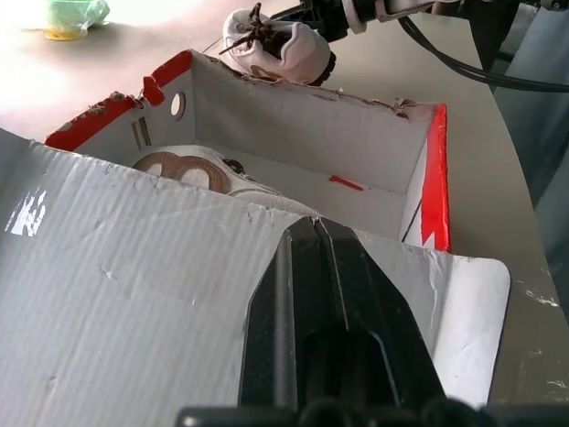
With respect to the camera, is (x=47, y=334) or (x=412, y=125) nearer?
(x=47, y=334)

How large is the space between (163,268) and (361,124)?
17.4 cm

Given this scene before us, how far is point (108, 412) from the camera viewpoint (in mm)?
104

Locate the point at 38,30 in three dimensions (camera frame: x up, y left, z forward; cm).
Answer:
(24.0, 32.3, 46.6)

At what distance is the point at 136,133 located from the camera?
0.217 m

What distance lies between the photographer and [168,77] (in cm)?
23.2

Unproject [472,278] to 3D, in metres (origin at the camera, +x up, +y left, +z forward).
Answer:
(-0.019, -0.057, 0.108)

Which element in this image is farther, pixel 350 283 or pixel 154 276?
pixel 154 276

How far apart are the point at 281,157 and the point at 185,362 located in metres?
0.194

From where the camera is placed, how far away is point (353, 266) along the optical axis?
0.069 meters

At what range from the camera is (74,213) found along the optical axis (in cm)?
12.5

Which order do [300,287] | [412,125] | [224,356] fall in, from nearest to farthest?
[300,287] < [224,356] < [412,125]

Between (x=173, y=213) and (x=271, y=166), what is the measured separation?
6.40 inches

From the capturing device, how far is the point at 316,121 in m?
0.249

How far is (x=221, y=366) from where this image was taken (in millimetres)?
101

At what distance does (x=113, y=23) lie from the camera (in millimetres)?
506

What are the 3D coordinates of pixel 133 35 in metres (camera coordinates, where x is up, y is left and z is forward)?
(0.240, 0.204, 0.479)

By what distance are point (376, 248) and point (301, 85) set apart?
15.7cm

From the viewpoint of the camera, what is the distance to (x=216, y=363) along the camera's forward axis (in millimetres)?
102

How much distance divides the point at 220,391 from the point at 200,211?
0.182 ft

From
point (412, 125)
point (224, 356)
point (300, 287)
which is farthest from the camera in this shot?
point (412, 125)

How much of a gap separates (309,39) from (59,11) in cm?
34.8

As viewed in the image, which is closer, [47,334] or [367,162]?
[47,334]
